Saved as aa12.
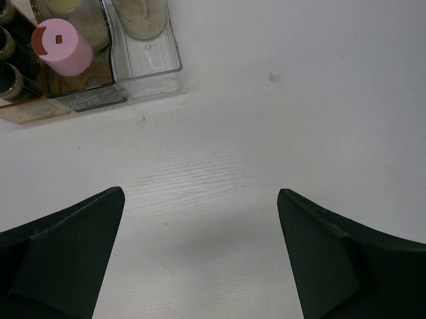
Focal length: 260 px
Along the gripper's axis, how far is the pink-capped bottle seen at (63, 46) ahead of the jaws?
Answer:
About 17.1 cm.
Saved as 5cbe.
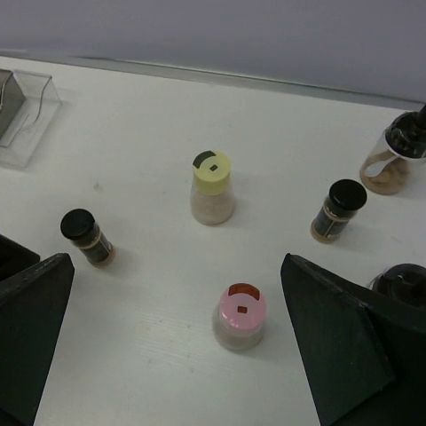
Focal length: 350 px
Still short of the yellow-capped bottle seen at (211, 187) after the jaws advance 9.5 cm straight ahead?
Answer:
Yes.
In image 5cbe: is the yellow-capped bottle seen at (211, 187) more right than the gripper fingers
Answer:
Yes.
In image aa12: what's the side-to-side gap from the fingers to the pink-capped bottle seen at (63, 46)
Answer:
Left: 14.2 cm.
